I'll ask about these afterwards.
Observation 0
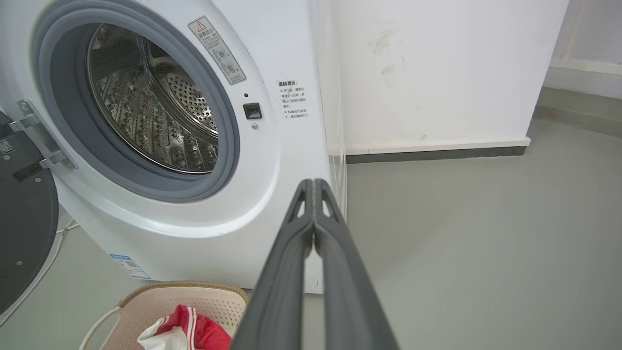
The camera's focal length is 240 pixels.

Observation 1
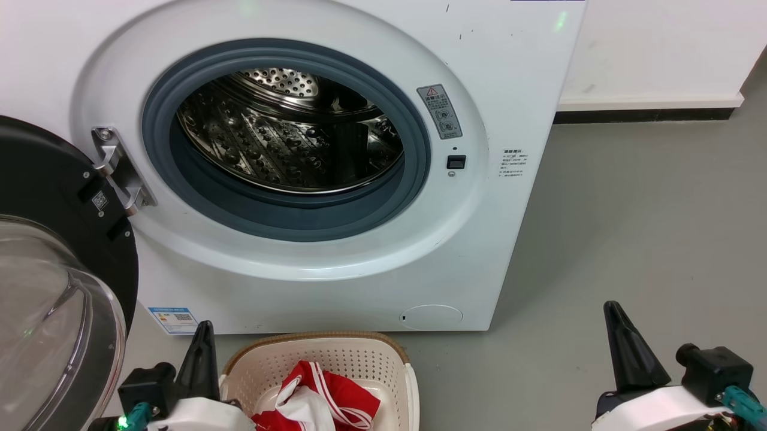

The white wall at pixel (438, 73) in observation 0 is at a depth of 79.1 cm.
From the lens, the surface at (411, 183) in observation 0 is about 88.7 cm away.
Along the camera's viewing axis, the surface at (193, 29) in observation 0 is 28.3 cm out.
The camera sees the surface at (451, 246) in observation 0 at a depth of 64.9 cm.
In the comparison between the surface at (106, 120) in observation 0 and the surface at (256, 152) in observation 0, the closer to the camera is the surface at (256, 152) in observation 0.
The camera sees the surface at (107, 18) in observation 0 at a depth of 28.4 cm.
